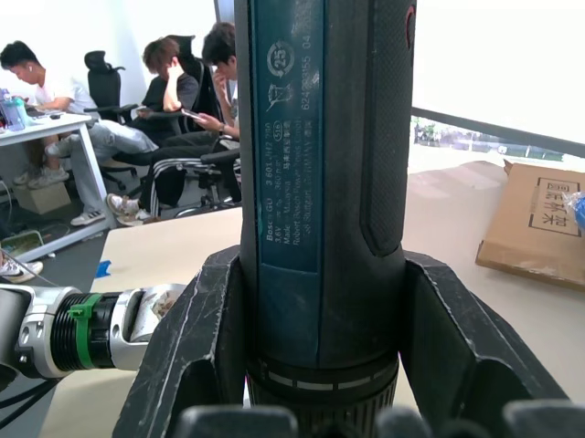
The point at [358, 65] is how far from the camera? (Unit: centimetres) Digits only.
6.1

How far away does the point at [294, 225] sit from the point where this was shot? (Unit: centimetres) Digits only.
6.8

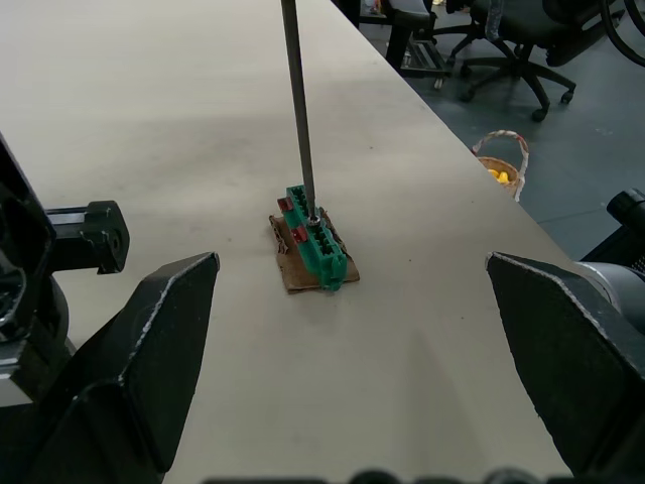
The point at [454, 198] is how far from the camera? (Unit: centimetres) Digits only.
19.4

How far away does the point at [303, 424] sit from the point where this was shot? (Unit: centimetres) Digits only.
11.6

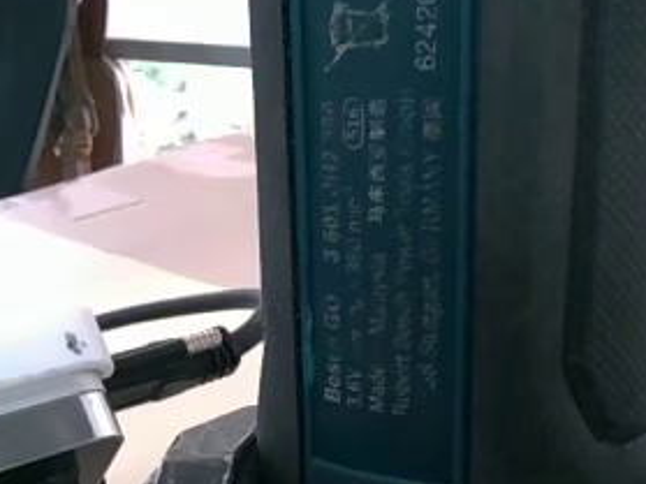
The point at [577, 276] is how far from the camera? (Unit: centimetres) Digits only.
6.4

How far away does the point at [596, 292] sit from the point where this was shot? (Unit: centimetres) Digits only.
6.5

